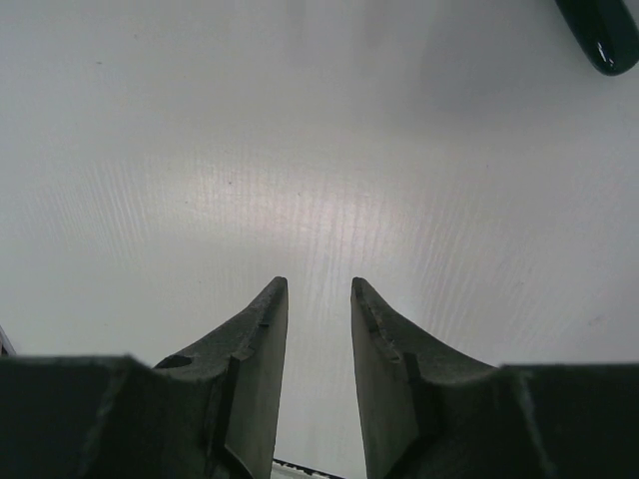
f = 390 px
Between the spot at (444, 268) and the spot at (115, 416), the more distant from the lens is the spot at (444, 268).
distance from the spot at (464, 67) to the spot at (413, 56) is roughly 21 millimetres
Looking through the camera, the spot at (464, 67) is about 154 millimetres away.
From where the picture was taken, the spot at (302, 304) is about 247 millimetres away.
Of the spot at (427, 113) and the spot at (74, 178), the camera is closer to the spot at (427, 113).
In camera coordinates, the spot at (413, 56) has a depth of 155 millimetres.
